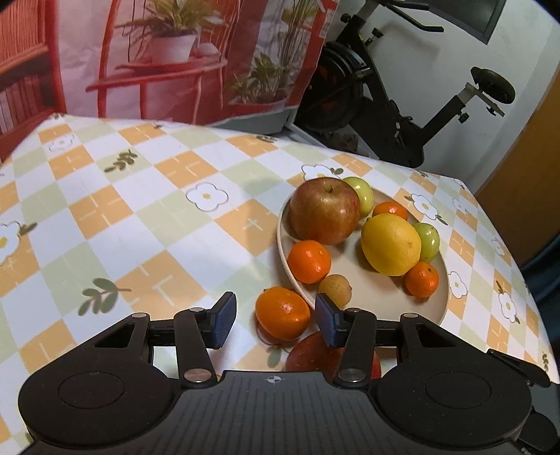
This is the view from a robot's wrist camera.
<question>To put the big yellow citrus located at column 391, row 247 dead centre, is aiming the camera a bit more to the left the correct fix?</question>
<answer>no</answer>
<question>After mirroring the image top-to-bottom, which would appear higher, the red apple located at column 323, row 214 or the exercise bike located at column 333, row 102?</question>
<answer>the red apple</answer>
